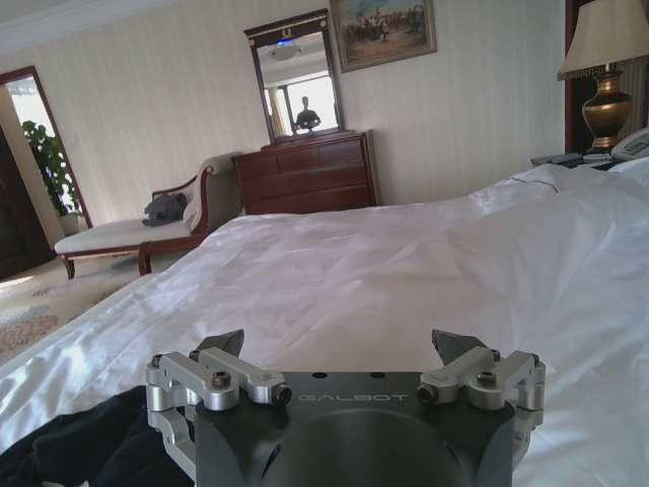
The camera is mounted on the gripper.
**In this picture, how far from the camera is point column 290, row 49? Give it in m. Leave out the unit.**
3.402

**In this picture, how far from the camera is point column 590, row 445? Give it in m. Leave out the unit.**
0.393

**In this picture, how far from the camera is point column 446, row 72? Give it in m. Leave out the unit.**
3.256

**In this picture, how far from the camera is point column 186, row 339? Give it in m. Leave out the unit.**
0.862

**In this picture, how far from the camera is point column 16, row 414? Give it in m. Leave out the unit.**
0.699

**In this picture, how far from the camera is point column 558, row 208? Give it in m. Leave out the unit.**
0.596

